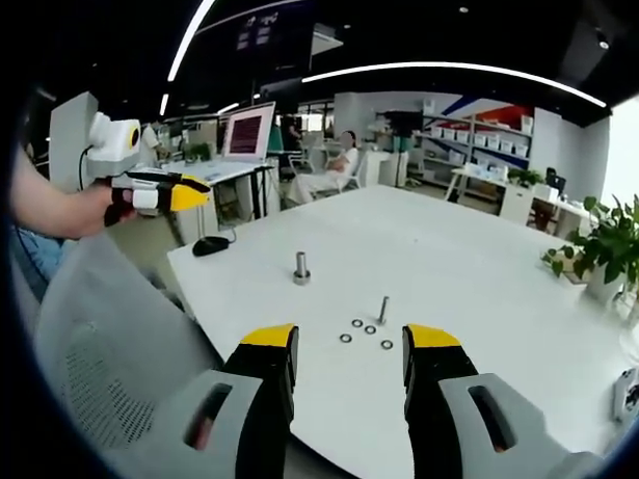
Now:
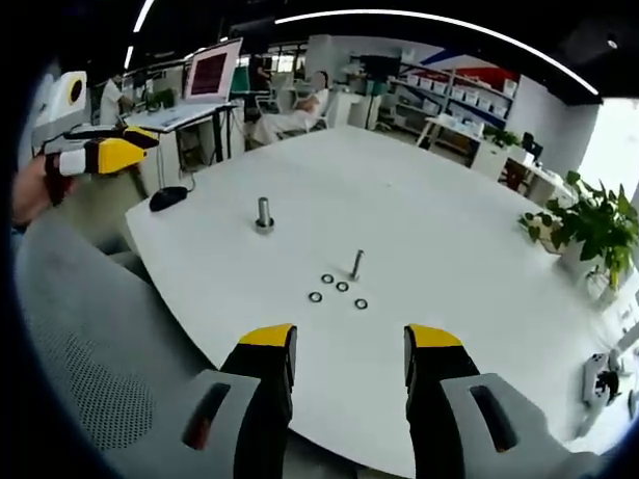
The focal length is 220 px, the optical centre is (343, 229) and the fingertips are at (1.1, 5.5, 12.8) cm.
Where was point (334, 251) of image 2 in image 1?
[363, 299]
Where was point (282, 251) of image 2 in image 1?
[317, 299]
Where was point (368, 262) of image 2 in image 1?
[394, 307]
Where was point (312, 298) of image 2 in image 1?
[342, 339]
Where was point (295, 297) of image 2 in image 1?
[327, 338]
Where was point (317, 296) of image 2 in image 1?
[347, 337]
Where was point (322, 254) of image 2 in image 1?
[353, 301]
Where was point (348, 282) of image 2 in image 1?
[376, 325]
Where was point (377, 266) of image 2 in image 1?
[403, 312]
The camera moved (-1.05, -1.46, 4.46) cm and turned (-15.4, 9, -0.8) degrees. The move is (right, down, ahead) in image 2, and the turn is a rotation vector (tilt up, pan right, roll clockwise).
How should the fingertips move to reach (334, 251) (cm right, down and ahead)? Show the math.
Same point in image 1: (363, 299)
Lens distortion: too large to triangulate
Depth by eye: about 37.1 cm
Right of the camera = (x - centre x) * depth / focal length = (334 - 343) * 37.1 / 220 = -1.5 cm
Down from the camera = (y - centre y) * depth / focal length = (251 - 229) * 37.1 / 220 = 3.7 cm
From the fingertips = (right, down, depth) - fingertips = (-1.5, 3.7, 37.1) - (1.1, 5.5, 12.8) = (-2.6, -1.8, 24.3) cm
Is that point where the fingertips would close? no
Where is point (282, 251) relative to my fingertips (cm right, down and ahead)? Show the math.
Same point in image 1: (317, 299)
Lens distortion: too large to triangulate
Depth by eye: about 35.4 cm
Right of the camera: about -10.1 cm
Down from the camera: about 3.7 cm
From the fingertips = (right, down, depth) - fingertips = (-10.1, 3.7, 35.4) - (1.1, 5.5, 12.8) = (-11.2, -1.8, 22.6) cm
Is that point where the fingertips would close? no
